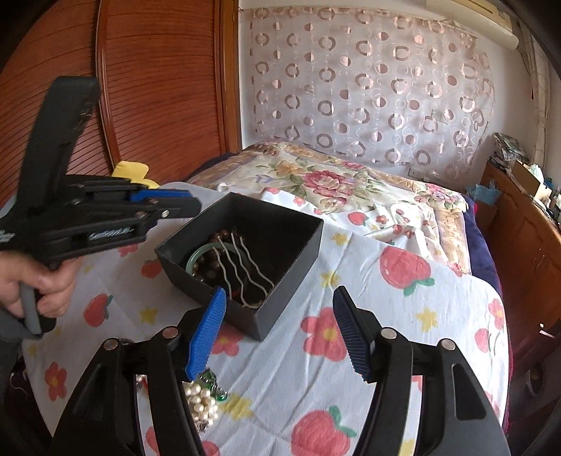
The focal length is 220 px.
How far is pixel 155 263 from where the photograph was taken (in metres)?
0.250

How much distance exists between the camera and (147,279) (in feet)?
0.753

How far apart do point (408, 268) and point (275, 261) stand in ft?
0.558

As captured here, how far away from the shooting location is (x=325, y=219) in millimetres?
692

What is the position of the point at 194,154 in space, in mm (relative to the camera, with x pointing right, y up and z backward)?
(-458, 447, -1053)

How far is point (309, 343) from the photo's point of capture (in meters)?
0.177

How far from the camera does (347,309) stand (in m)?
0.093

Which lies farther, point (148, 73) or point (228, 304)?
point (148, 73)

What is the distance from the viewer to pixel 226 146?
1.269 m

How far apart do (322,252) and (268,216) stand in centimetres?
8.0

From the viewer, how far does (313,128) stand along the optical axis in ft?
5.963

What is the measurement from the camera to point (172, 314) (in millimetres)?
196

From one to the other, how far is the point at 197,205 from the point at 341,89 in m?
1.886

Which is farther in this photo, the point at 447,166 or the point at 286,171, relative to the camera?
the point at 447,166

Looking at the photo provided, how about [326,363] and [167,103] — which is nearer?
[326,363]

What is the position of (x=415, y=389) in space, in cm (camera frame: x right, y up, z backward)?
(12.2, -13.7, -12.8)

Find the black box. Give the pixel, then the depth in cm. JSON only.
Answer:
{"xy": [290, 223], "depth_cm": 23.9}

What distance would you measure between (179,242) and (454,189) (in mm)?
2139
